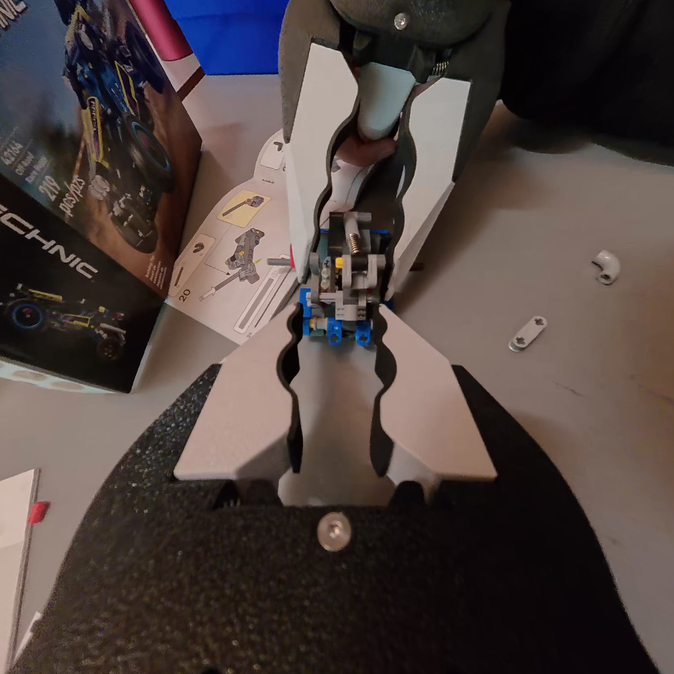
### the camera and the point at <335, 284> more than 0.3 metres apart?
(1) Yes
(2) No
(2)

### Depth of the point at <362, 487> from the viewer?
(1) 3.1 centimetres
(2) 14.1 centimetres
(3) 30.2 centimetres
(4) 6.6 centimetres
(2)

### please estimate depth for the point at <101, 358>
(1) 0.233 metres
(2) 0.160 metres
(2)

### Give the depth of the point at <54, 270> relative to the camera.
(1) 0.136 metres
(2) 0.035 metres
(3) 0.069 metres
(1)

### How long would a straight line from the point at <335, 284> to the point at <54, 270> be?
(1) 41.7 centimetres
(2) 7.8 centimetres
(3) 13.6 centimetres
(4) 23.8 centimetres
(3)

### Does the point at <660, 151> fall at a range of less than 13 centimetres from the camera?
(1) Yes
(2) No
(2)

